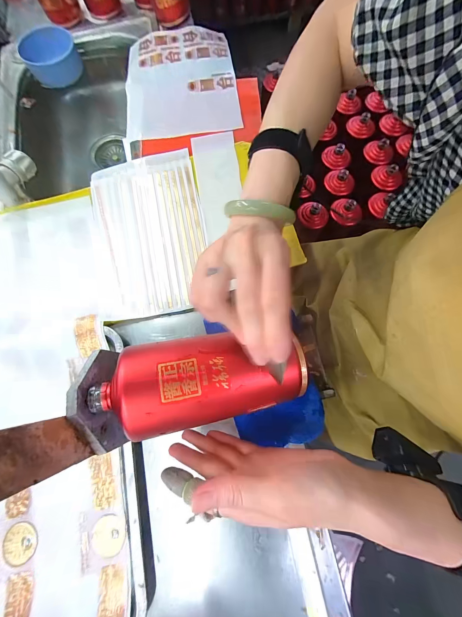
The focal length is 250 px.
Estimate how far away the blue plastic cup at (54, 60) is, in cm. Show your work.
Edges: (38, 27), (64, 88)
Actual size ≈ 13.7 cm
Size in pixels = sqrt((64 - 38)^2 + (88 - 27)^2) = 66 px
Distance = focal length * actual size / size in pixels = 250 * 13.7 / 66 = 51.9 cm
